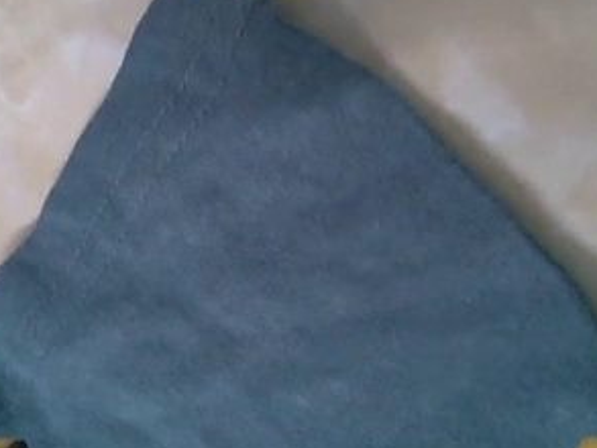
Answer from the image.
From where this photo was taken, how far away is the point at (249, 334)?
Its depth is about 13.9 centimetres.
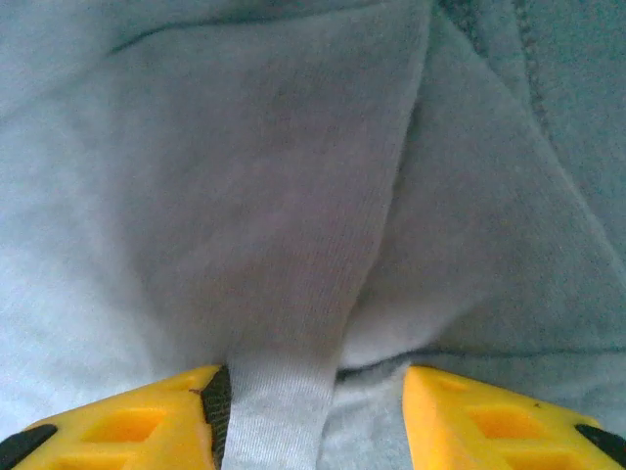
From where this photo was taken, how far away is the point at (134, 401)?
Its depth is about 7.3 centimetres.
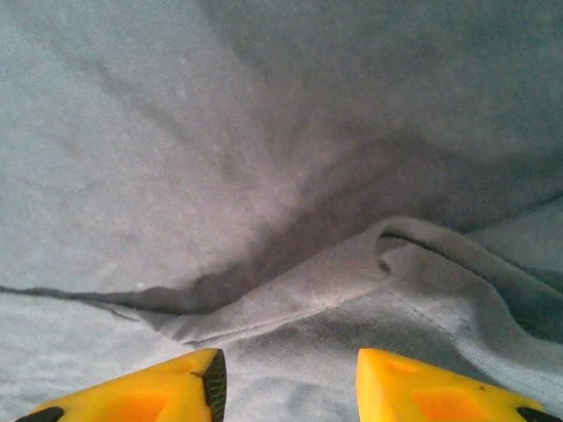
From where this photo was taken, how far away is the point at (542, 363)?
Its depth is about 9.3 centimetres.
